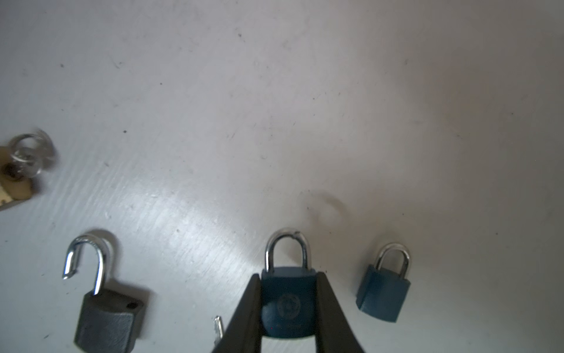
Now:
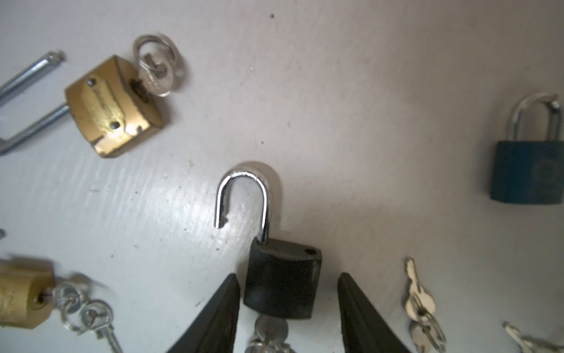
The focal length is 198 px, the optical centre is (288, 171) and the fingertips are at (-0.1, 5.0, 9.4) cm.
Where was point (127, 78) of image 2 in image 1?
[3, 162]
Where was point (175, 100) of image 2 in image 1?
[46, 177]
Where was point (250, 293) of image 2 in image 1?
[79, 336]
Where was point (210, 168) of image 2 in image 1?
[68, 230]
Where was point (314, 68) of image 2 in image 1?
[153, 171]
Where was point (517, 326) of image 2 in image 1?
out of view
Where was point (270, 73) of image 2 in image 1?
[120, 169]
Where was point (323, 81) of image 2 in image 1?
[159, 180]
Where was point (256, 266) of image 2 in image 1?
[85, 315]
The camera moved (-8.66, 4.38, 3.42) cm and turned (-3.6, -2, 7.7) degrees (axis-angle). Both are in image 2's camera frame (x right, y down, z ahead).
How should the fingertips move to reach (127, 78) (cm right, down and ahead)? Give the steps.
Match in image 1: (3, 162)
Lens distortion: small
Without the rotation = (3, 162) rotated by (3.6, 2, -7.7) degrees = (24, 186)
Parallax in y = 186 − 78 = 108 px
Pixels from centre = 186 − 171 = 15 px
Depth = (focal length × move down − pixels from centre × move ahead) ÷ parallax = (198 × 4.38 − 15 × 3.42) ÷ 108 = (867.24 − 51.3) ÷ 108 = 815.94 ÷ 108 = 7.6 cm
Right of the camera ≈ -6.2 cm
Down from the camera ≈ -3.3 cm
Offset = (right, down, depth) − fingertips = (-6.2, -3.3, 7.6) − (-0.1, 5.0, 9.4) = (-6.1, -8.3, -1.8) cm
If I closed now, would that point be between the fingertips? no
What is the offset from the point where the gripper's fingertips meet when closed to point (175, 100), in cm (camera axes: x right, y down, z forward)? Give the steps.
Match in image 1: (46, 177)
Lens distortion: small
Without the rotation = (46, 177) rotated by (3.6, 2, -7.7) degrees = (66, 195)
Parallax in x = 66 − 175 = -109 px
Pixels from centre = 66 − 288 = -222 px
Depth = (focal length × move right − pixels from centre × move ahead) ÷ parallax = (198 × (-8.66) − (-222) × 3.42) ÷ (-109) = (-1714.68 − (-759.24)) ÷ (-109) = -955.44 ÷ (-109) = 8.8 cm
Right of the camera ≈ -5.0 cm
Down from the camera ≈ -2.9 cm
Offset = (right, down, depth) − fingertips = (-5.0, -2.9, 8.8) − (-0.1, 5.0, 9.4) = (-4.9, -7.9, -0.6) cm
If I closed now, would that point be between the fingertips? no
